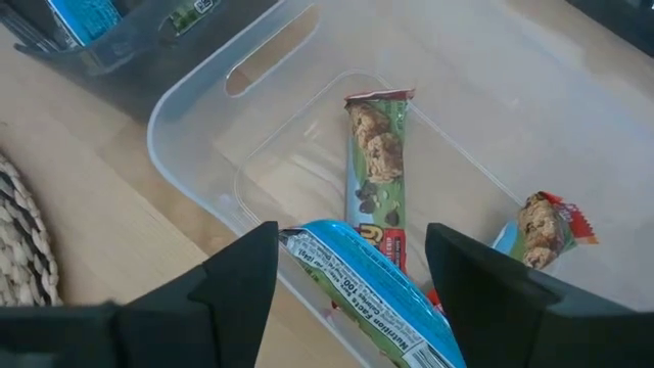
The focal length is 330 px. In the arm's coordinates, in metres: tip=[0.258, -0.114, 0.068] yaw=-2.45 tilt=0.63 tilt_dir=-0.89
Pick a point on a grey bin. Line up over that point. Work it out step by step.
Grey bin: pixel (135, 61)
Going straight down, the gripper lands at: (348, 248)
Gap right in the picture ≈ -0.102 m
Gap up in the picture ≈ 0.087 m
Picture right, in the arm's axes = (cos(yaw), sin(yaw)) = (cos(-2.45), sin(-2.45)) = (-0.770, -0.638)
Picture up, in the arm's axes = (-sin(yaw), cos(yaw)) = (0.638, -0.770)
Move = gap right × picture right + gap up × picture up = -0.102 × (-0.770, -0.638) + 0.087 × (0.638, -0.770) = (0.134, -0.002) m
Goal = tip + move = (0.258, -0.114) + (0.134, -0.002) = (0.392, -0.116) m
Distance to move = √(0.134² + (-0.002)²) = 0.134 m
Lined up already (within 0.02 m)? 0.134 ≥ 0.02, so no
